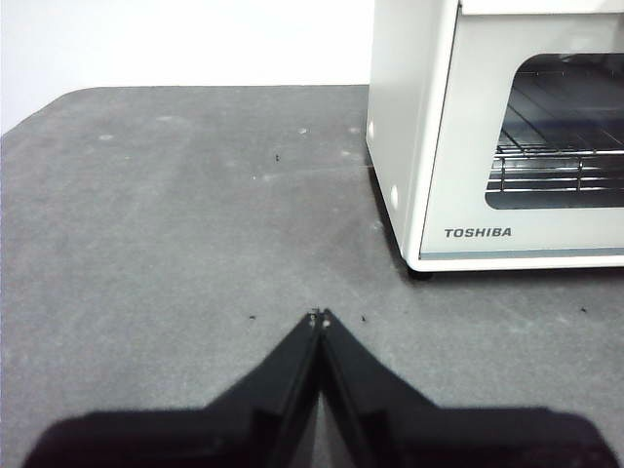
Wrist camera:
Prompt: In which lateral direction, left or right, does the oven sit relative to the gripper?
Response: Looks like right.

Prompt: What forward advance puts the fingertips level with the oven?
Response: About 13.2cm, forward only.

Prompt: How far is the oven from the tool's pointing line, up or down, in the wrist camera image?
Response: Just 3.8cm up.

